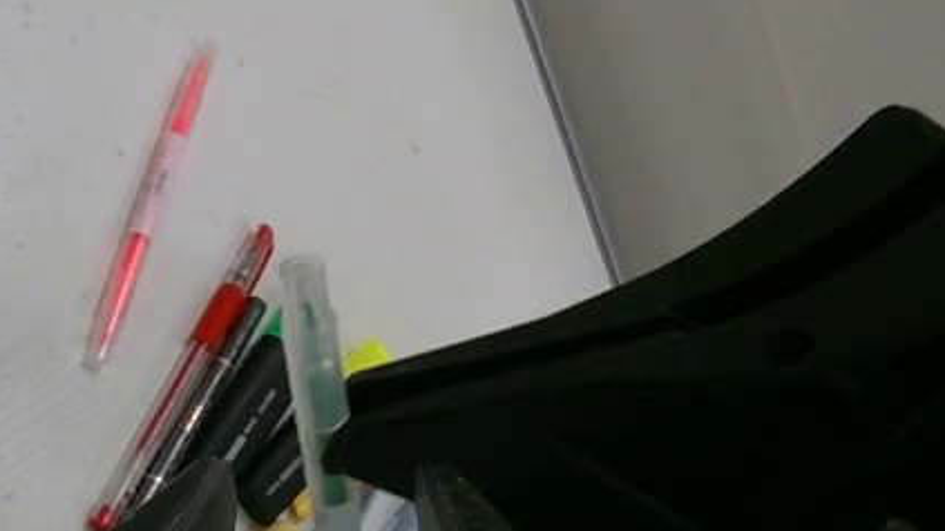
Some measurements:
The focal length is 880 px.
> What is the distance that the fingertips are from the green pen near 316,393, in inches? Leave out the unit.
0.7
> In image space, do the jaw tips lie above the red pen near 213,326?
no
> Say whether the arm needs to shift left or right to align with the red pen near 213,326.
left
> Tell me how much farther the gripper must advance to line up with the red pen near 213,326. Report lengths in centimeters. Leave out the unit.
15.4
